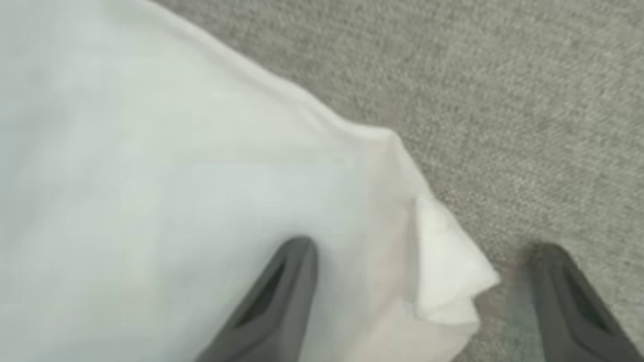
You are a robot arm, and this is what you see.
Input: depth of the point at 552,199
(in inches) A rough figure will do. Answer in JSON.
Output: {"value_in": 4}
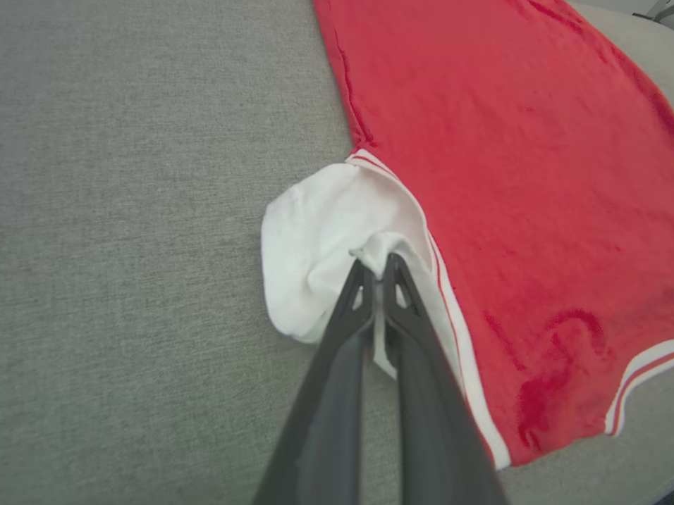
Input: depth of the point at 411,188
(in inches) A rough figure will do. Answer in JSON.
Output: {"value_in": 7}
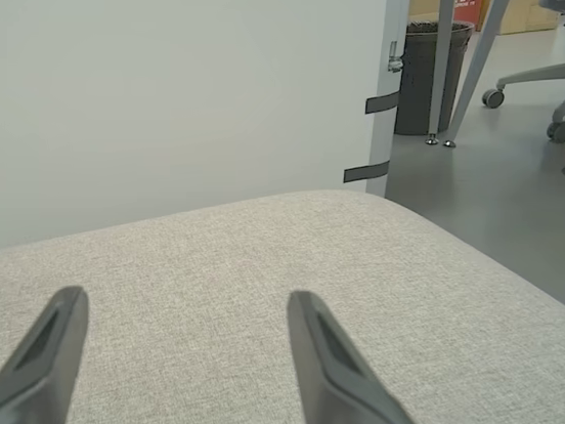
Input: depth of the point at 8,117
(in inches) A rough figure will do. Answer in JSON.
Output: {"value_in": 20}
